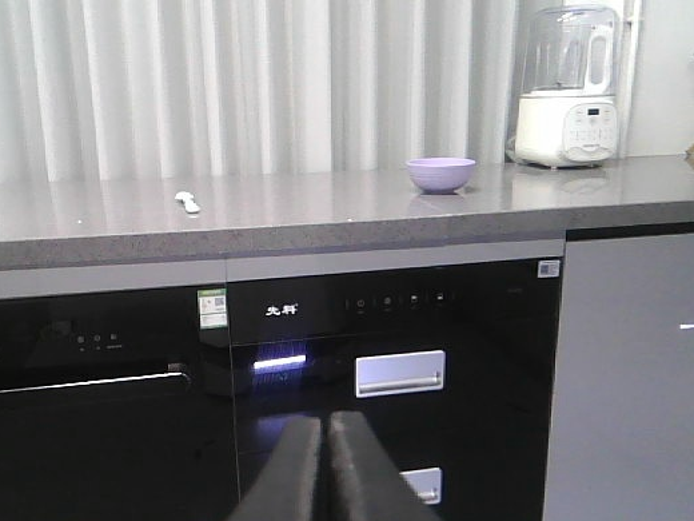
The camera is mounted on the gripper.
Prompt: longest dimension the bowl
No need to be exact.
Response: 0.1 m

Prompt: What is the depth value of the bowl? No need to be exact.
Response: 1.3 m

Prompt: Is the breadth of the bowl smaller than 0.12 m?
Response: yes

